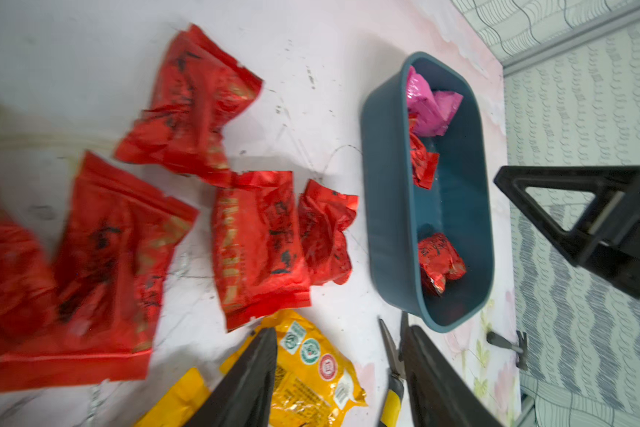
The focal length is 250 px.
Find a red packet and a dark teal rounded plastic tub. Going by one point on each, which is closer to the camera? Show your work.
Red packet: at (260, 270), depth ≈ 15.0 cm
Dark teal rounded plastic tub: at (409, 212), depth ≈ 20.6 cm
Comparison: 15.0 < 20.6
Closer: red packet
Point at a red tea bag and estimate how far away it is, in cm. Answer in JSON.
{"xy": [326, 209], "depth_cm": 18.8}
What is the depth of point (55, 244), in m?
0.122
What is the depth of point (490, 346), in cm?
42.1
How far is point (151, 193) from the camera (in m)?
0.120
